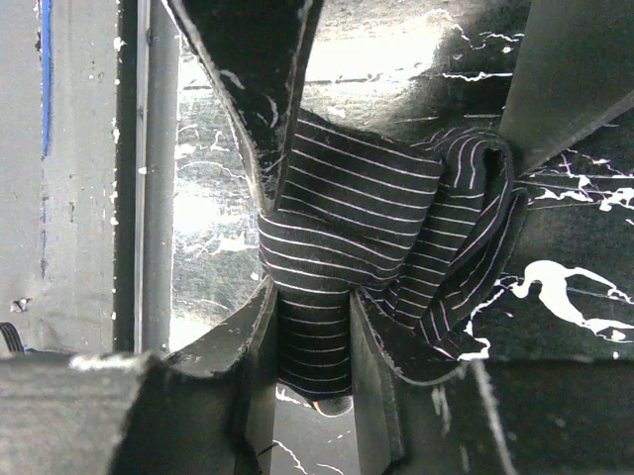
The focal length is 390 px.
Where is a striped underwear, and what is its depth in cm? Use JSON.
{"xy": [414, 225], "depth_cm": 12.4}
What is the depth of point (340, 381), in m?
0.127
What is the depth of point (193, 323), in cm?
20.9
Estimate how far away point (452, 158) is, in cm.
12.6
